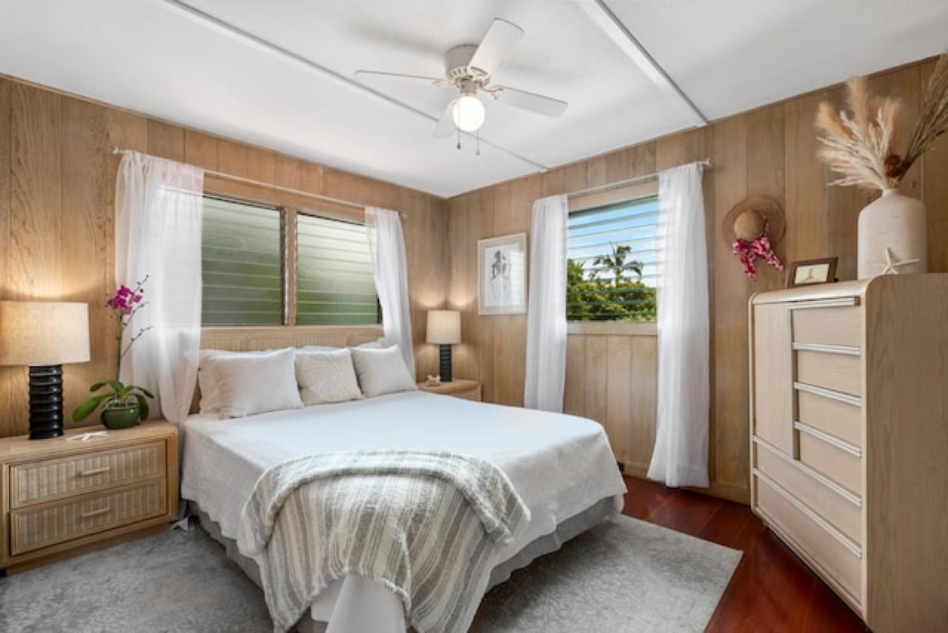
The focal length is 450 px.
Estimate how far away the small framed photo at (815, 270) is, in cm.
239.2
